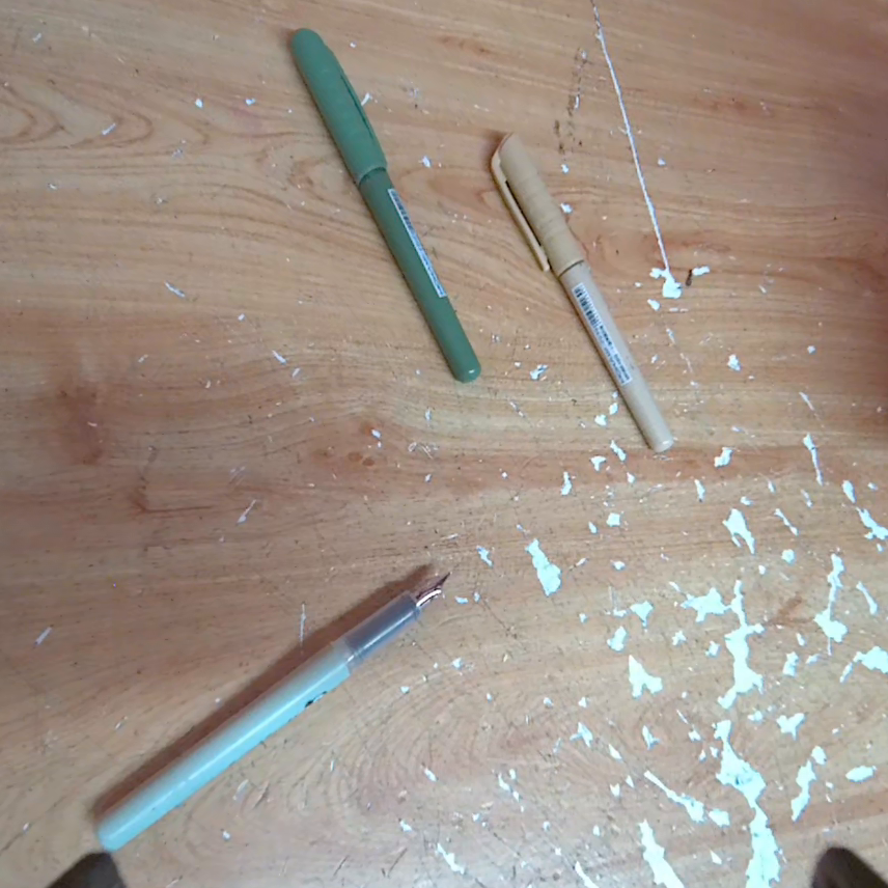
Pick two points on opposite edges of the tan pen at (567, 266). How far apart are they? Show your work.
True size ≈ 13.7 cm
Endpoints: (498, 147), (671, 444)
Size in the image = √((671 − 498)² + (444 − 147)²) = 344 px
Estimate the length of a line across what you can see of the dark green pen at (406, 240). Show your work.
True size ≈ 14.2 cm
Endpoints: (302, 29), (474, 379)
Size in the image = √((474 − 302)² + (379 − 29)²) = 390 px
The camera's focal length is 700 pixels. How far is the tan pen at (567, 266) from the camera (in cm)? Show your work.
Depth = focal length × true size ÷ size in the image = 700 × 13.7 ÷ 344 = 27.9 cm
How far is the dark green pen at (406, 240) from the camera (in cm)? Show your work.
Depth = focal length × true size ÷ size in the image = 700 × 14.2 ÷ 390 = 25.5 cm
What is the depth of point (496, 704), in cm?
24.9
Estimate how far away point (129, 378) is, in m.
0.229
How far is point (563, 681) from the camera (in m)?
0.260
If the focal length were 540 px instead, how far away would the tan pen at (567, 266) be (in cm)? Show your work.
Depth = focal length × true size ÷ size in the image = 540 × 13.7 ÷ 344 = 21.5 cm
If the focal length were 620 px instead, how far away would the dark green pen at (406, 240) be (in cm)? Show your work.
Depth = focal length × true size ÷ size in the image = 620 × 14.2 ÷ 390 = 22.6 cm
